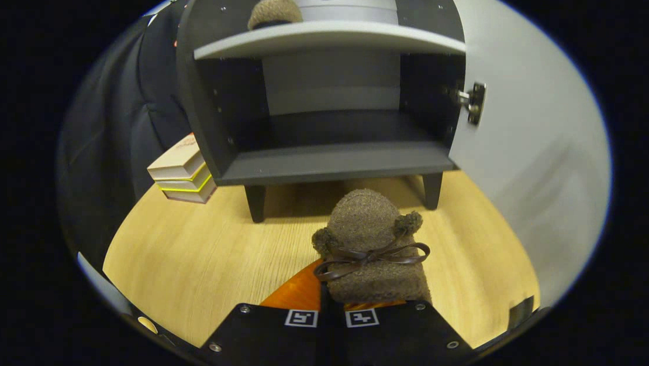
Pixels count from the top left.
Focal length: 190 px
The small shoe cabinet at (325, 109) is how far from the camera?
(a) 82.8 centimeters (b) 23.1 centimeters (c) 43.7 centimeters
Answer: c
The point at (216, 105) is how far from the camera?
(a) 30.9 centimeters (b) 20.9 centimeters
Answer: b
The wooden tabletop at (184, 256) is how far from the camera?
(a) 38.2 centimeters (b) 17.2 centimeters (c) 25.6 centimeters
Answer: c
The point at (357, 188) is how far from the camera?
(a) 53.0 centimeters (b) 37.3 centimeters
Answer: b
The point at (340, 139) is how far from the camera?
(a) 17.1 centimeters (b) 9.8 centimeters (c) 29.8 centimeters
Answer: c
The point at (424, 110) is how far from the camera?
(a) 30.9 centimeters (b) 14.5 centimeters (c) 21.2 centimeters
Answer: a
